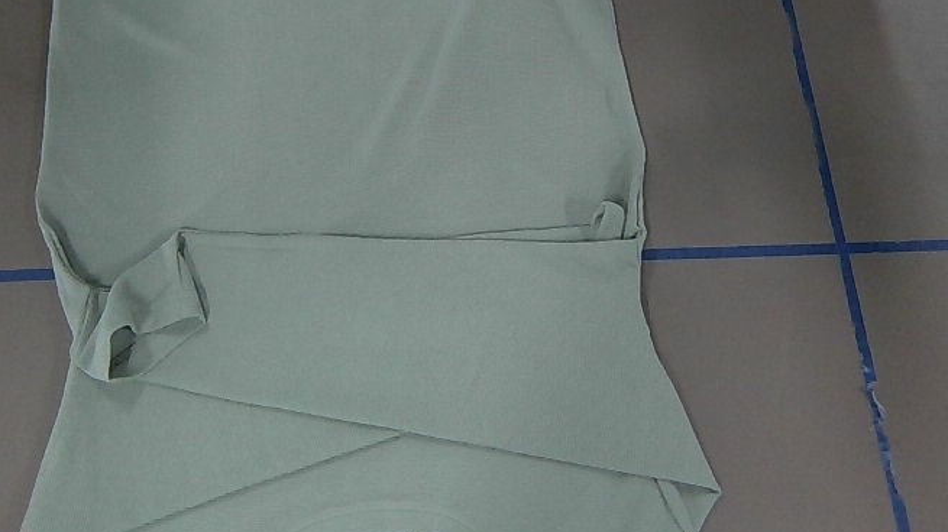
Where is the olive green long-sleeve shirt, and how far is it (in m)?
(342, 221), 0.843 m
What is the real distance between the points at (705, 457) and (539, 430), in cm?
13.0
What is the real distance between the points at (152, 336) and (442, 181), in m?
0.268
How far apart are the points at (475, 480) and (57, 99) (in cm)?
48.1
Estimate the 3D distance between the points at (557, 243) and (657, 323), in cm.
10.4
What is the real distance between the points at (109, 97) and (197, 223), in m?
0.146
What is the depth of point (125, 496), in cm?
74.8
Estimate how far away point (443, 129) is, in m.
0.881
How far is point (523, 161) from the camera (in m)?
0.879
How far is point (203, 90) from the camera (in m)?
0.888
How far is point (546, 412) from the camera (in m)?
0.785
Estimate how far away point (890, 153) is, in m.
0.899
